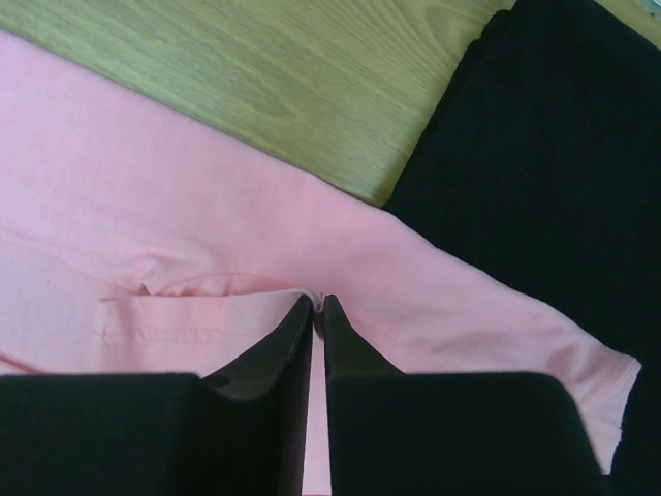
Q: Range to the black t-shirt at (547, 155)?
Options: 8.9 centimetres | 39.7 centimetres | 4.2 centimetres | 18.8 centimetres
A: 18.8 centimetres
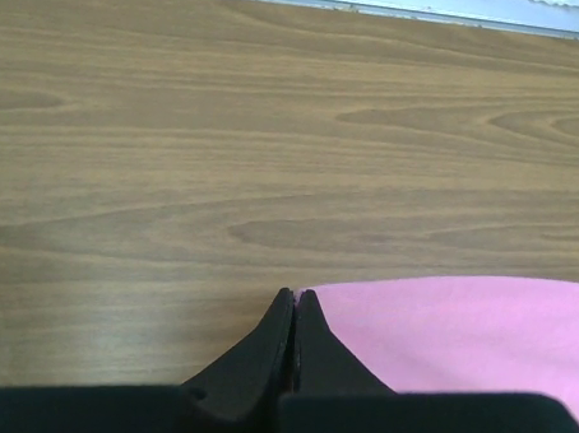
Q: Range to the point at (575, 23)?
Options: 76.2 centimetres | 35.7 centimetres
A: 35.7 centimetres
